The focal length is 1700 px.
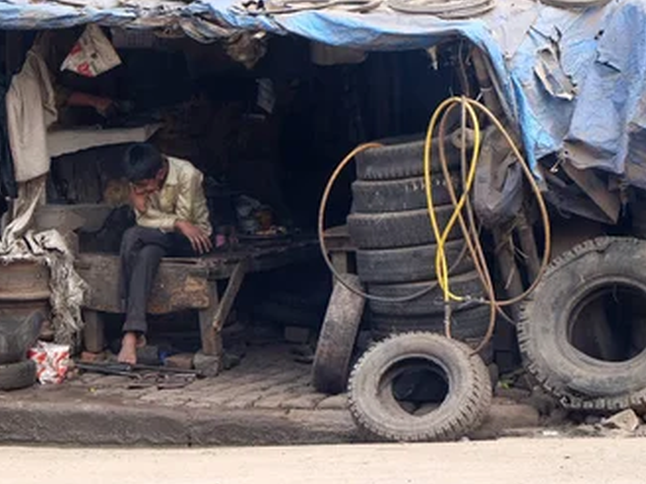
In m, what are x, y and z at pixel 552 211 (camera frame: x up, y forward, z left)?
(0.18, 10.19, -1.37)

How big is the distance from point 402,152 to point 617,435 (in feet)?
7.06

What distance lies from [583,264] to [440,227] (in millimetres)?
903

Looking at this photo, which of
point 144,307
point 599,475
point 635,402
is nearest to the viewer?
point 599,475

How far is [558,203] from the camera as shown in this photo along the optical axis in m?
9.71

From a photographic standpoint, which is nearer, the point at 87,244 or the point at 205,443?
the point at 205,443

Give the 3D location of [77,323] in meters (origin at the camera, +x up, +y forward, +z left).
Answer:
(-0.54, 11.31, 1.63)

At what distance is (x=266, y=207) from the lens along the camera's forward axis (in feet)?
41.2

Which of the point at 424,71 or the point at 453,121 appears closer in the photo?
the point at 453,121

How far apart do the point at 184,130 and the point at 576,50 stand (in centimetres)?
372

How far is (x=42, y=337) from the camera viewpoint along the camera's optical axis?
11.3m

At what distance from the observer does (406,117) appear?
42.9 feet

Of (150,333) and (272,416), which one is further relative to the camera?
(150,333)

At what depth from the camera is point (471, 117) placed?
32.0 ft

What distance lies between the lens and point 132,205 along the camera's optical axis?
1147cm

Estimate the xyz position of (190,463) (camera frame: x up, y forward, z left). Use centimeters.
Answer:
(-112, 862, 67)

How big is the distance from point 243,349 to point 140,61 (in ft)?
7.86

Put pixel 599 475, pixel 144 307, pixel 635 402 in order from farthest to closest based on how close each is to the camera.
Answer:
1. pixel 144 307
2. pixel 635 402
3. pixel 599 475

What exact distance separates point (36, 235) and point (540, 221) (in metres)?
3.38

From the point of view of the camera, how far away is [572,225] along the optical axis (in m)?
10.0

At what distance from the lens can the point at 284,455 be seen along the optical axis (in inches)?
348

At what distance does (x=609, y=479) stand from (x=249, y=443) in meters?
2.82

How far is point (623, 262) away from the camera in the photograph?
959cm
